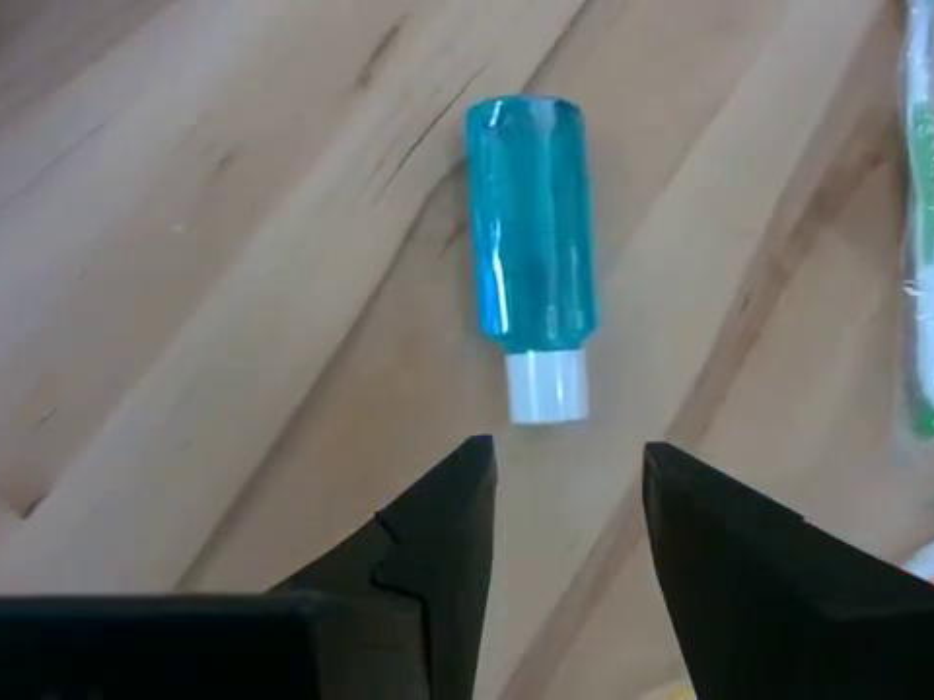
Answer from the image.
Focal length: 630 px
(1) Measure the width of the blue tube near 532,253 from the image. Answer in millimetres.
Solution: 35
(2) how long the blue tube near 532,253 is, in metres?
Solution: 0.089
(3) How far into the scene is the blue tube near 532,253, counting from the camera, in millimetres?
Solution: 172
